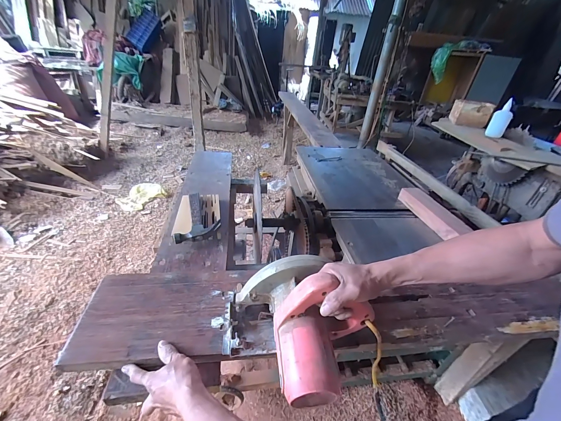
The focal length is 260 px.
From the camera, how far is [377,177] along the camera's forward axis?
1.301 m

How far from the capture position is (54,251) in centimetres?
169.4

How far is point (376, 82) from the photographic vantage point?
8.231 feet

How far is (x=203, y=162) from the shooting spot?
3.918ft

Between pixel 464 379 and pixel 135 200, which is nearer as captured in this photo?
pixel 464 379

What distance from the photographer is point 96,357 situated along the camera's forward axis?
0.439m

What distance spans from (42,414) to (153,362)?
3.288 ft

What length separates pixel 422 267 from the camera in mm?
409

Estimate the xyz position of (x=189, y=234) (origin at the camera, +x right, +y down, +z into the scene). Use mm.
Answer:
(-249, 66, 703)

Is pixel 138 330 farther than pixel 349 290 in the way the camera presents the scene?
Yes

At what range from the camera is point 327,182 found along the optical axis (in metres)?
1.213

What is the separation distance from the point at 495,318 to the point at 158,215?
217.3 cm

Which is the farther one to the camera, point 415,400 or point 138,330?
point 415,400

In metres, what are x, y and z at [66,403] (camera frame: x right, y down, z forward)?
(-0.849, 0.765, 1.022)

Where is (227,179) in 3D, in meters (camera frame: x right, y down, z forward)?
(-0.225, -0.130, 1.091)

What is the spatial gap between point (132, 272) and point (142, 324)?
1.328 metres

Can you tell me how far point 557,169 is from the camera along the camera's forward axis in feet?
3.507

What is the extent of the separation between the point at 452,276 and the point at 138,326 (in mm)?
555

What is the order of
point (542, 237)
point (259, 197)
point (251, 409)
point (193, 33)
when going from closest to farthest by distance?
point (542, 237) → point (259, 197) → point (251, 409) → point (193, 33)

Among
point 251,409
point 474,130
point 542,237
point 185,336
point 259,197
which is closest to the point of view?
point 542,237

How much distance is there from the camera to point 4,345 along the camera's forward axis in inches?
46.33

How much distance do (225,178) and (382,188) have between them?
2.360 feet

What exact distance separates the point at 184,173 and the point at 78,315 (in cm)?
171.6
